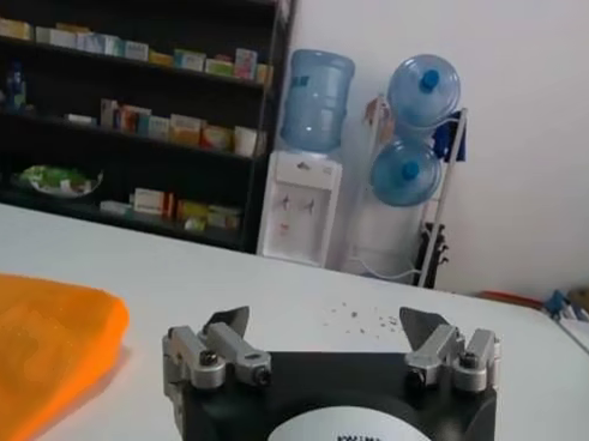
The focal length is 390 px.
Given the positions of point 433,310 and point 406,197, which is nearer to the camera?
point 433,310

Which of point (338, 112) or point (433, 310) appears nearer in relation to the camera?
point (433, 310)

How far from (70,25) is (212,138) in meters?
0.883

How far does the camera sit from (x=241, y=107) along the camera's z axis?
1.899m

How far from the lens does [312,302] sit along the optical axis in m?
0.564

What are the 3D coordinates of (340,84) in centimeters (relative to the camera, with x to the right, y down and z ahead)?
(18.2, -54.3, 156.3)

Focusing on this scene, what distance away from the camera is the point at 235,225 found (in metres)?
1.940

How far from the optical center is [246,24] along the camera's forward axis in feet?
5.892

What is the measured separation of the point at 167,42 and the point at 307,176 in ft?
3.193

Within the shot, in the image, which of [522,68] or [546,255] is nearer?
[522,68]

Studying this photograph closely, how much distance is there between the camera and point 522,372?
0.470 metres

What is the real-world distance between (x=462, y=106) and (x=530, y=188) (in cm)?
53.5

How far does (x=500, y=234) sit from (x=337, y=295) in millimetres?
1672

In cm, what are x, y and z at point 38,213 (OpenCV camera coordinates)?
(-46.8, -1.2, 73.0)

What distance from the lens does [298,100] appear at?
1.593 m

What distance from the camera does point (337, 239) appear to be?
2041 mm

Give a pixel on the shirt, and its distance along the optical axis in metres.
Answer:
(4, 342), 0.330 metres

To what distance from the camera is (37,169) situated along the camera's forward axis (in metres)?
1.868
